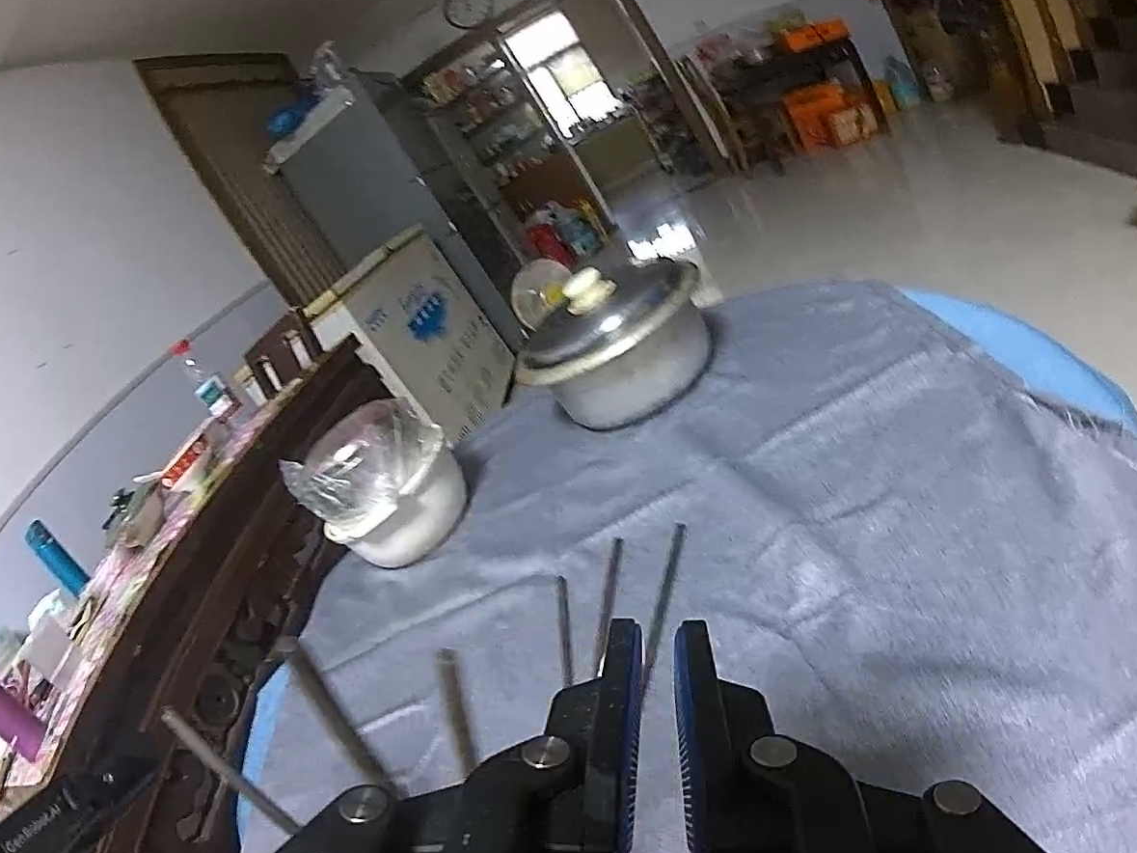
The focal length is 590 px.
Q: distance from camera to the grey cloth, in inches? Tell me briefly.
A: Close to 12.1 inches.
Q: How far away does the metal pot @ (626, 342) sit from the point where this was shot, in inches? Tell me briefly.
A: That's 21.1 inches.
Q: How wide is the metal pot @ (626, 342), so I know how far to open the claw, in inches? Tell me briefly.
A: I'd put it at 6.5 inches.
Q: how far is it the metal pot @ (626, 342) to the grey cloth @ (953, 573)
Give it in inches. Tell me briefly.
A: Straight line: 13.8 inches.
